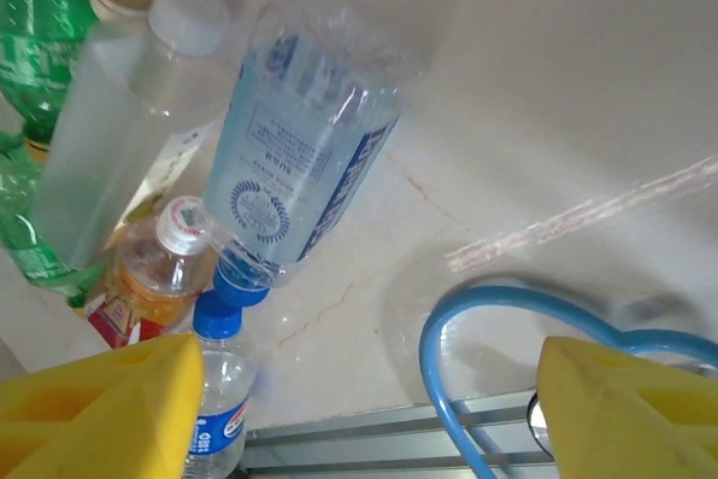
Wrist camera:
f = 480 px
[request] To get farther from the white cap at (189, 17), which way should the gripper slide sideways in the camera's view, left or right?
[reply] right
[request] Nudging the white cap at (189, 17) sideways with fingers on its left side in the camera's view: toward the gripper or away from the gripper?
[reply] toward the gripper
